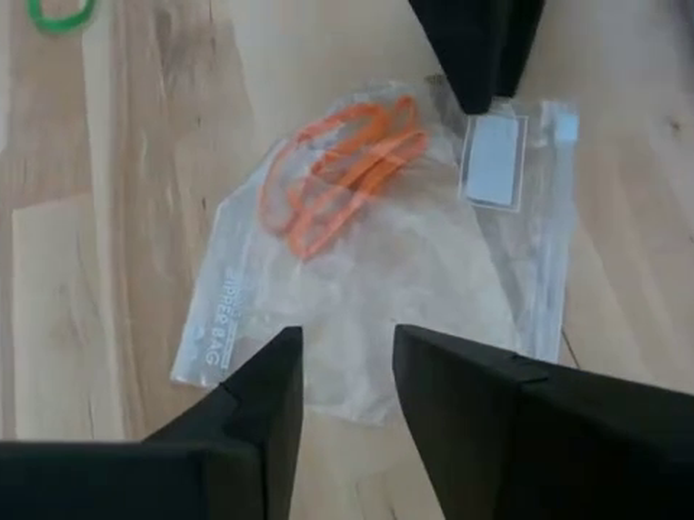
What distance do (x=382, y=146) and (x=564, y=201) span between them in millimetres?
87

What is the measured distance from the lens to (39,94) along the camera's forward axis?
0.245 metres

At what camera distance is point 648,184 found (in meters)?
0.224

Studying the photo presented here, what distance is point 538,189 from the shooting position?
0.734 feet

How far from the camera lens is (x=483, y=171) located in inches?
8.95

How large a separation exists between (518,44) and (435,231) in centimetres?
9.8

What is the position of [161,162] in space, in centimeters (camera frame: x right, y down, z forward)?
(-9.4, -5.0, 23.1)

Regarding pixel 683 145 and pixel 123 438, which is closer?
pixel 123 438

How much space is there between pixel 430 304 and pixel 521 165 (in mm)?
81

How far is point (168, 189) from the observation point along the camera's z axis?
226mm

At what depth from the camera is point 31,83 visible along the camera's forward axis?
0.812 feet

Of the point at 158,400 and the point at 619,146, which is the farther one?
the point at 619,146

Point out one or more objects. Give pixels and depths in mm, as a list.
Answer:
- white label (493, 156): 229 mm

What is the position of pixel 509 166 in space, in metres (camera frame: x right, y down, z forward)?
(0.076, -0.044, 0.228)

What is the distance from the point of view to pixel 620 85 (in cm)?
24.0

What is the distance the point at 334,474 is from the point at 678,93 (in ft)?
0.780

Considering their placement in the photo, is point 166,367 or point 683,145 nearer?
point 166,367

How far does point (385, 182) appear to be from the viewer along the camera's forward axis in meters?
0.226
